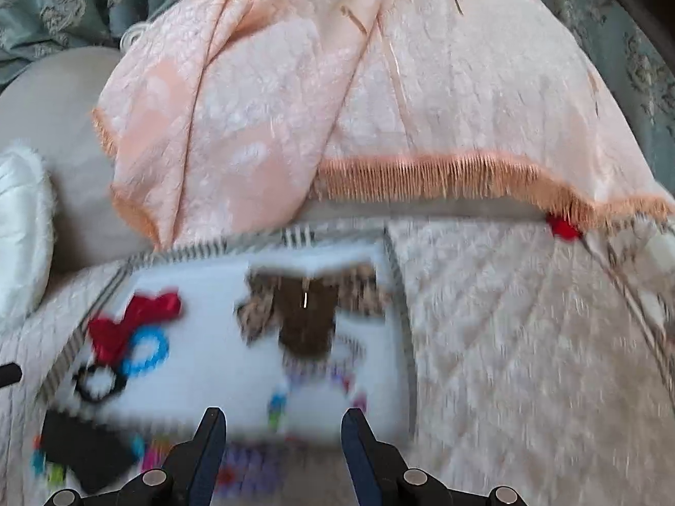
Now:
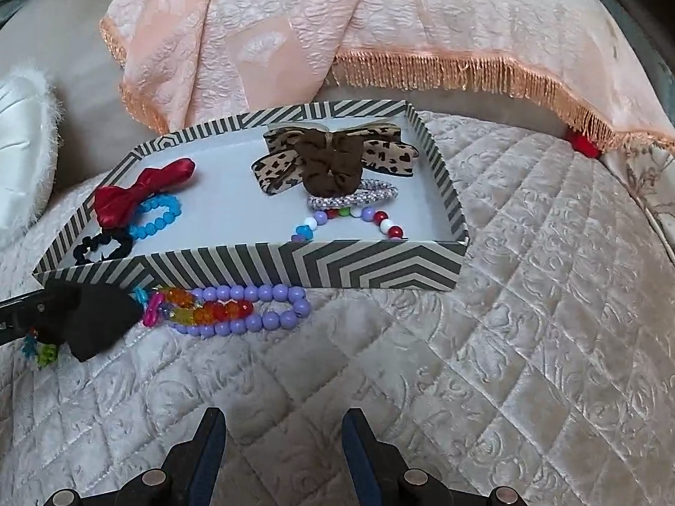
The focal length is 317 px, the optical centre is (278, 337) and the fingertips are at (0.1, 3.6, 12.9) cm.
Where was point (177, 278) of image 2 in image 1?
[169, 438]
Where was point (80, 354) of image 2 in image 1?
[83, 481]
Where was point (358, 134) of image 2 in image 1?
[334, 284]
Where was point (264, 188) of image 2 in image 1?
[244, 336]
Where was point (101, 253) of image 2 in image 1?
[97, 385]
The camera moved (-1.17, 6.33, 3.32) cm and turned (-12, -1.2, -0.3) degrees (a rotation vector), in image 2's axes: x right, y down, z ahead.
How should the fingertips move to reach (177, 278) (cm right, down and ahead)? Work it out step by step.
Same point in image 1: (169, 438)
Lens distortion: too large to triangulate
Estimated depth: about 18.6 cm
Right of the camera: about -6.2 cm
Down from the camera: about -3.6 cm
Offset = (right, down, depth) - fingertips = (-6.2, -3.6, 18.6) - (0.1, 3.6, 12.9) = (-6.3, -7.2, 5.7) cm
Between the fingers? no
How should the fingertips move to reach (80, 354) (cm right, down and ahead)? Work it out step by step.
Same point in image 1: (83, 481)
Lens distortion: too large to triangulate
Estimated depth: about 17.9 cm
Right of the camera: about -13.1 cm
Down from the camera: about 1.2 cm
Offset = (right, down, depth) - fingertips = (-13.1, 1.2, 17.9) - (0.1, 3.6, 12.9) = (-13.2, -2.4, 5.0) cm
Between the fingers? no
